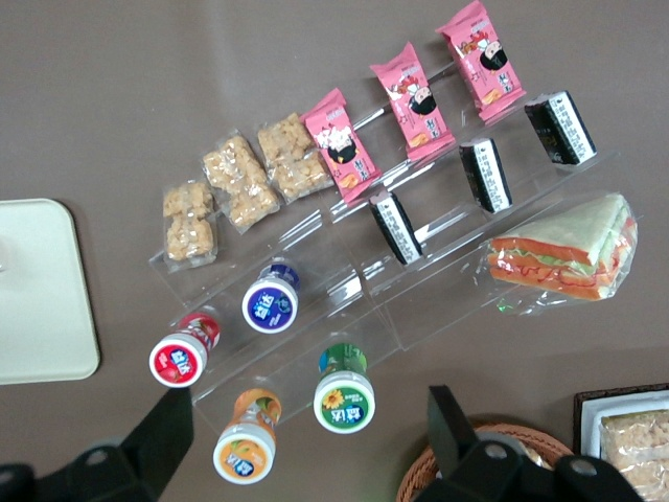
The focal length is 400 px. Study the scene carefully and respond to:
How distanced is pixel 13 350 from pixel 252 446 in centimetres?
45.7

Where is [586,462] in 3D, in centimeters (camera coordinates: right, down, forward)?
(5.6, 4.8, 9.0)

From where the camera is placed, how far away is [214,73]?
514 millimetres

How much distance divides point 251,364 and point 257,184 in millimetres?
215

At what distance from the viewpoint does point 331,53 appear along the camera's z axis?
1.678 feet

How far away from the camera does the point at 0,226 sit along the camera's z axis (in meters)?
0.548

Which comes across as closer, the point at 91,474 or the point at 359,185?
the point at 91,474

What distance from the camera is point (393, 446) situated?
2.074ft

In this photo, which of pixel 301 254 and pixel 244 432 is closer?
pixel 244 432

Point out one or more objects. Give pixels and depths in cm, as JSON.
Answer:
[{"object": "green gum", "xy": [344, 395], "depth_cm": 35.7}, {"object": "orange-lidded bottle", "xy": [246, 445], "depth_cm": 36.4}]

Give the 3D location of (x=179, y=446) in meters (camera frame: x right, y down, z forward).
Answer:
(-0.052, 0.063, 0.129)

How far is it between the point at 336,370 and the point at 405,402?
291 mm

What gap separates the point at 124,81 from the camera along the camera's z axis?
51.4 centimetres

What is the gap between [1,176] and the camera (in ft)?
1.760

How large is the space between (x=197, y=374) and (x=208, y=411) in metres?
0.061

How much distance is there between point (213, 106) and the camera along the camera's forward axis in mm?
522

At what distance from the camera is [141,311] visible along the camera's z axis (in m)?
0.578

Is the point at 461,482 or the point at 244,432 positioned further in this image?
the point at 244,432
